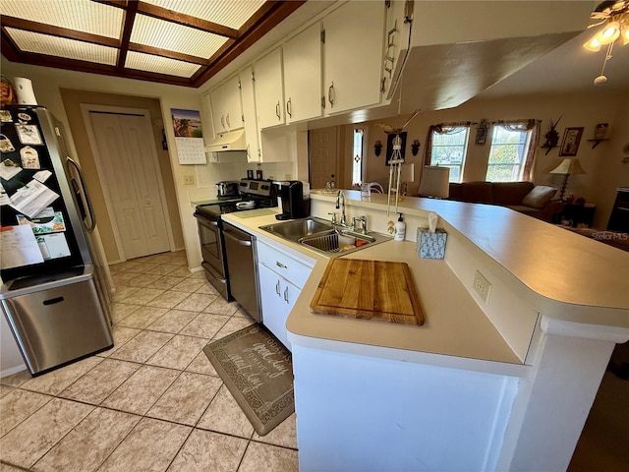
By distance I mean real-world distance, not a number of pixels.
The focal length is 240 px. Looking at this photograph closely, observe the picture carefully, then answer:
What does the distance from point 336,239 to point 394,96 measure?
971mm

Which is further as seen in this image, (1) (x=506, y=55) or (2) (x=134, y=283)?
(2) (x=134, y=283)

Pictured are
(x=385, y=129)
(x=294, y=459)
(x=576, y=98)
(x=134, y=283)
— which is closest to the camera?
(x=294, y=459)

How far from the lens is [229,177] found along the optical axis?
346 centimetres

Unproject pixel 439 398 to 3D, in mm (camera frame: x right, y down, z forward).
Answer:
(371, 481, 716)

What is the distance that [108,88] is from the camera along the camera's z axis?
2553 mm

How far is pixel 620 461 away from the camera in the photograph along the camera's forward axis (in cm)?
107

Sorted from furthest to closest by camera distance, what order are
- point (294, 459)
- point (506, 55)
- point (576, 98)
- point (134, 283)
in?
1. point (576, 98)
2. point (134, 283)
3. point (294, 459)
4. point (506, 55)

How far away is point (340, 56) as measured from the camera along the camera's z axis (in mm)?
1403

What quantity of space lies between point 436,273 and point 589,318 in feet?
2.05

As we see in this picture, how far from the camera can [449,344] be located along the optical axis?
0.68 m

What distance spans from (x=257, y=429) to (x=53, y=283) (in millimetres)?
1649

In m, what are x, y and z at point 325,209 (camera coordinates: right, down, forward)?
(0.10, -0.22, 2.09)

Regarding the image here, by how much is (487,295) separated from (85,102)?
459 centimetres

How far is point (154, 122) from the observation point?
3566mm

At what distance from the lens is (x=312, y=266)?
4.45 ft

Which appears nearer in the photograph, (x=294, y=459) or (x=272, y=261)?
(x=294, y=459)

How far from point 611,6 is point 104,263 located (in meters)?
5.10

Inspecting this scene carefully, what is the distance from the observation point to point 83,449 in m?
1.24

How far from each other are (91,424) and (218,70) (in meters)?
2.85

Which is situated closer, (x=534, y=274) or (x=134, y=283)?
(x=534, y=274)

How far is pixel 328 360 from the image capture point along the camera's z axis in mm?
775

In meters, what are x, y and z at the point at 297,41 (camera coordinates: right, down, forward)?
(-0.12, -1.32, 1.65)
